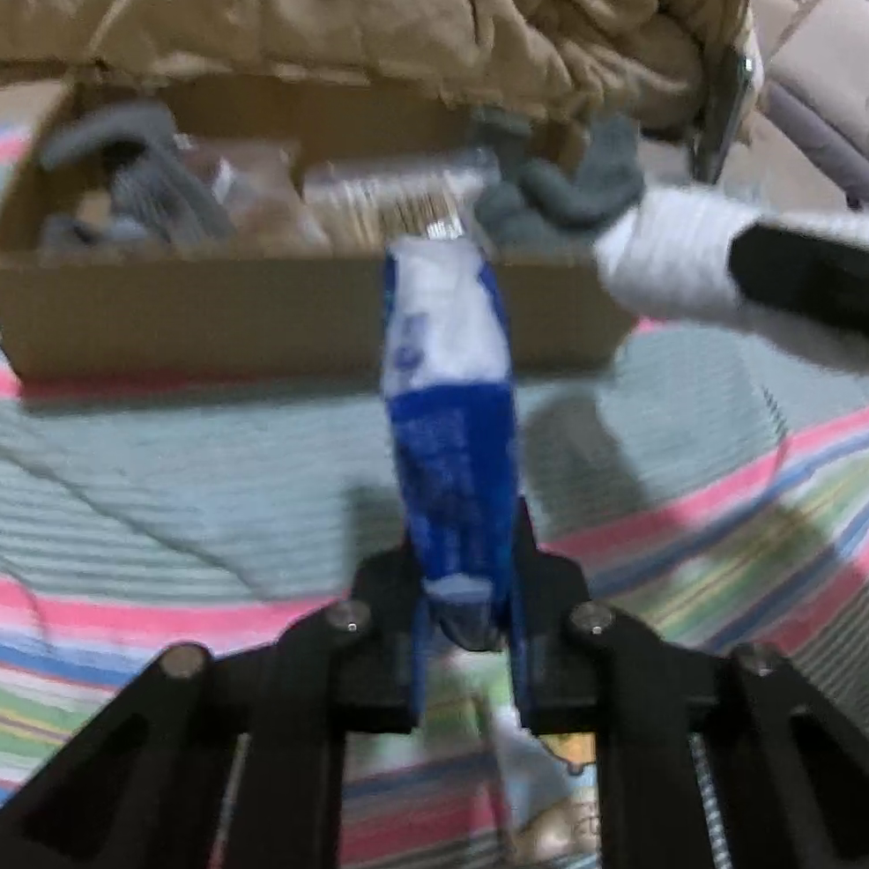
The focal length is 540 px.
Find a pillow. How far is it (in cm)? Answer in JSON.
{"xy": [823, 145], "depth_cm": 95.8}
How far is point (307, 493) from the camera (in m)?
0.17
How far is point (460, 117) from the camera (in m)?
0.24
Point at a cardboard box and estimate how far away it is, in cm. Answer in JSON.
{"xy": [196, 313], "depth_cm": 14.9}
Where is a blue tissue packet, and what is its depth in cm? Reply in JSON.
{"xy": [476, 460], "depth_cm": 7.2}
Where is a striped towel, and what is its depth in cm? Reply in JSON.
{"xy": [662, 460], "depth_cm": 23.0}
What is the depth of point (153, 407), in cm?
16.5
